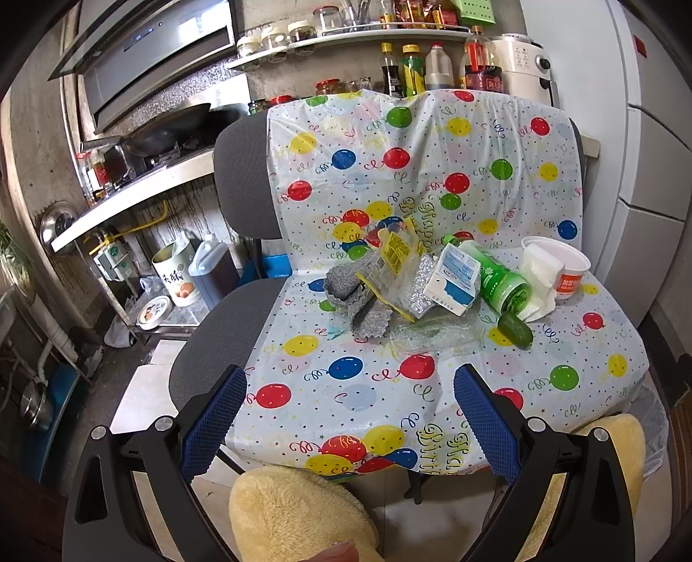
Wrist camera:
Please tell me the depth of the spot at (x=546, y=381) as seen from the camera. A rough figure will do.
about 27 cm

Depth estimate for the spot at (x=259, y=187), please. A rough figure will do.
about 48 cm

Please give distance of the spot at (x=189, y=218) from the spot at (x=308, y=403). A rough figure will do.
about 115 cm

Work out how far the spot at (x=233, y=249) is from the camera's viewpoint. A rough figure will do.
about 118 cm

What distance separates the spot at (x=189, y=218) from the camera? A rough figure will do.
about 108 cm

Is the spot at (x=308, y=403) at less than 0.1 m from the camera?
nope

